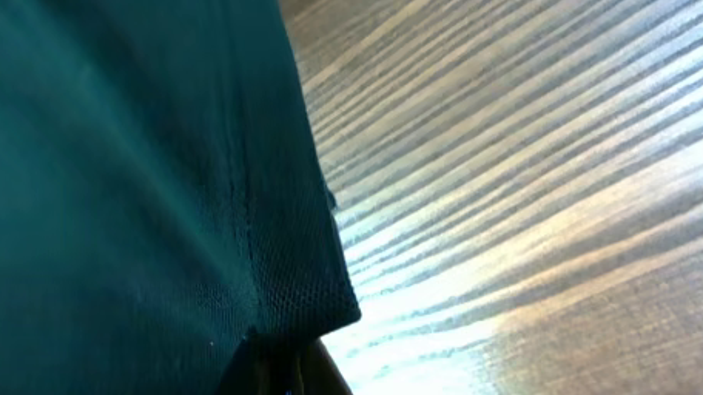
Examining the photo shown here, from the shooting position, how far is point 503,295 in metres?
0.24

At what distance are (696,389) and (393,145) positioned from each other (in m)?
0.17

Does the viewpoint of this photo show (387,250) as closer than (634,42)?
No

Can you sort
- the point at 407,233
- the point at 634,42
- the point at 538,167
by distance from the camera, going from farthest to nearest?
1. the point at 407,233
2. the point at 538,167
3. the point at 634,42

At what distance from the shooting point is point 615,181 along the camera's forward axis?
0.21m

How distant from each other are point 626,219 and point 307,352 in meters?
0.18

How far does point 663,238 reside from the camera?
21.9cm

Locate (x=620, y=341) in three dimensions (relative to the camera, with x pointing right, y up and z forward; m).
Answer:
(0.117, -0.063, 0.240)

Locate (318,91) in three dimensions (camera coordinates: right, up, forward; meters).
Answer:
(-0.015, 0.046, 0.215)

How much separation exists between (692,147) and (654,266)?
0.05m

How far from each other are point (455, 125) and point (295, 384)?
16.0 cm

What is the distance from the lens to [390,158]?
0.22 meters

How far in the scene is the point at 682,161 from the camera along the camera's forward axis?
206 mm

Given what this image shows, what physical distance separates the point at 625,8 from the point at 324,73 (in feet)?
0.37

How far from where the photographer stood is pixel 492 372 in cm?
25.7

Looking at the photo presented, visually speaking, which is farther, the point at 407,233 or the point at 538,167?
the point at 407,233

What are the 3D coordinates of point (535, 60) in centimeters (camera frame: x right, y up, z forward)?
(7.0, 5.3, 19.9)

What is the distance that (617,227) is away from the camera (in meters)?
0.22

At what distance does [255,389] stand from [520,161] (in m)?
0.17

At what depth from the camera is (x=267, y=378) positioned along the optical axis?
73 millimetres

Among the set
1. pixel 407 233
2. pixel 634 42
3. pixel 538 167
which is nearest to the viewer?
pixel 634 42

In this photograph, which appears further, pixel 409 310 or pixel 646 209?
pixel 409 310

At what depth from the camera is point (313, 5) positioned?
201mm
